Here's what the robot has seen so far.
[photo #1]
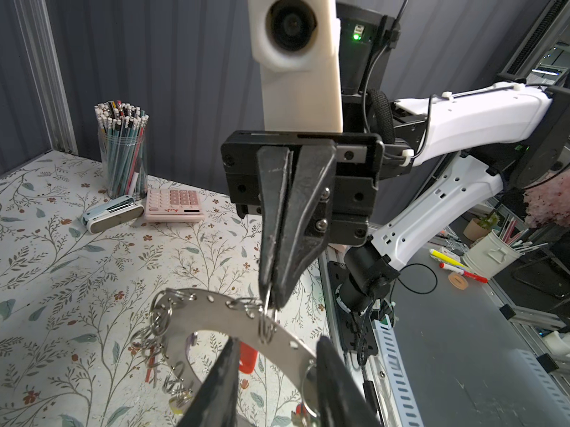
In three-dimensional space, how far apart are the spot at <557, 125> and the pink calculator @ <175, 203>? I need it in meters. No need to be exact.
Around 0.64 m, point to point.
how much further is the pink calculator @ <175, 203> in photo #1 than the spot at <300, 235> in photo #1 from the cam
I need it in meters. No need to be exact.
0.44 m farther.
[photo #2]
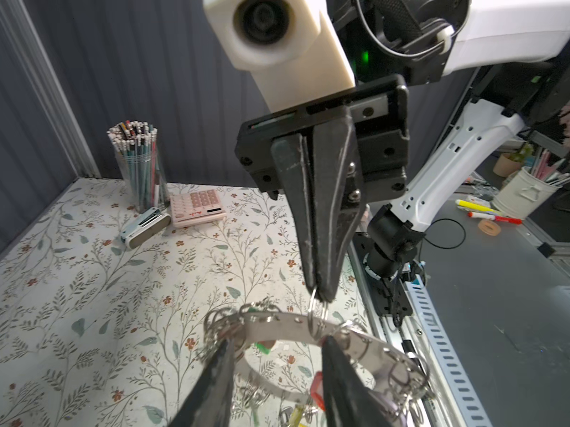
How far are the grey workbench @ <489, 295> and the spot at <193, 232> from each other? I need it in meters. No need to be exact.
It comes to 0.66 m.
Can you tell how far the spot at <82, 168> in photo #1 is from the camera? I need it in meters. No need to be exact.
Close to 0.57 m.
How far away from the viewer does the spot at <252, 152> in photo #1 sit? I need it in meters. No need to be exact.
Somewhere near 0.15 m.
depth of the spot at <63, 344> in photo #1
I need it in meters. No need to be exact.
The camera is 0.31 m from the spot at <63, 344> in photo #1.
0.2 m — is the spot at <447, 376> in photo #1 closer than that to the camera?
No.
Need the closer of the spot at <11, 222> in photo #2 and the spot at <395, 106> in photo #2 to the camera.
The spot at <395, 106> in photo #2 is closest.
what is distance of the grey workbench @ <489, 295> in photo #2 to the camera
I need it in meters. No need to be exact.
Maybe 0.53 m.
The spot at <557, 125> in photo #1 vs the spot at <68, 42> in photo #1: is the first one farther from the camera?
No.
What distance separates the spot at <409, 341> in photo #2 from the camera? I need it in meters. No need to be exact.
Approximately 0.43 m.
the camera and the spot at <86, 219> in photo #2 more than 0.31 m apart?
Yes.
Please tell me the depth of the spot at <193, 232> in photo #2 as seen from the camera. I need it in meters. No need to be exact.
Around 0.55 m.
